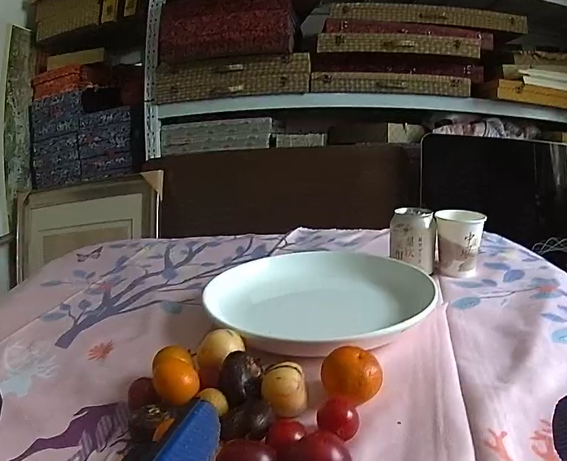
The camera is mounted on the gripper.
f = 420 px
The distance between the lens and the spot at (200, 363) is 33.6 cm.
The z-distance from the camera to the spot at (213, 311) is 41.5 cm.
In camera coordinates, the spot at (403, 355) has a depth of 35.6 cm.
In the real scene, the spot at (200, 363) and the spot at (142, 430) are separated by 8.9 cm, point to point.
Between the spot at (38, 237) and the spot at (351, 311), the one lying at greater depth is the spot at (38, 237).
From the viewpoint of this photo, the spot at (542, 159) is 114.5 cm away.
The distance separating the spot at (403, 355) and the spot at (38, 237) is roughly 148.9 cm.
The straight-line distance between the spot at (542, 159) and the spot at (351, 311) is 106.6 cm.
